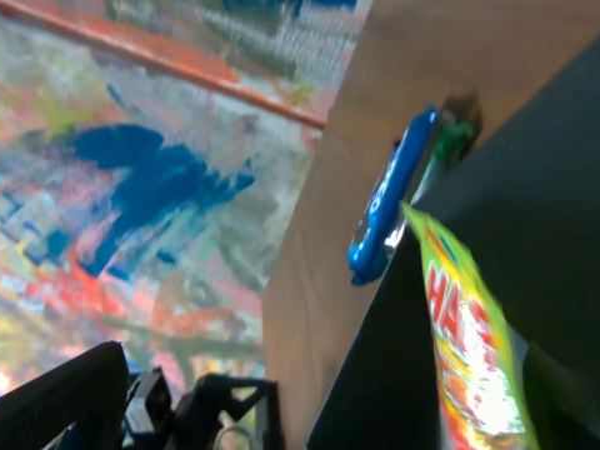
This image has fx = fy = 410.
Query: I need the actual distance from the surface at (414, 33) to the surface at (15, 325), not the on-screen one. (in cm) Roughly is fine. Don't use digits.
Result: One hundred forty-three centimetres.
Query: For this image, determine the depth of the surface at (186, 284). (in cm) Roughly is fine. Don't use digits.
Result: One hundred thirty-two centimetres.
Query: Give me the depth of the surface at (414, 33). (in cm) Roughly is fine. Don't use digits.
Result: Fifty-three centimetres.
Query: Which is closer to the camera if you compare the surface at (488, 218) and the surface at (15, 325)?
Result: The surface at (488, 218).
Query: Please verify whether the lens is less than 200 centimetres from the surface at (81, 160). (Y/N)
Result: Y.
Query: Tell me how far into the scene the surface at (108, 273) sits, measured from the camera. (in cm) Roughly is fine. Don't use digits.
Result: One hundred twenty-seven centimetres.
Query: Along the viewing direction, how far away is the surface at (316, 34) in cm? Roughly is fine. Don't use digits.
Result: One hundred five centimetres.
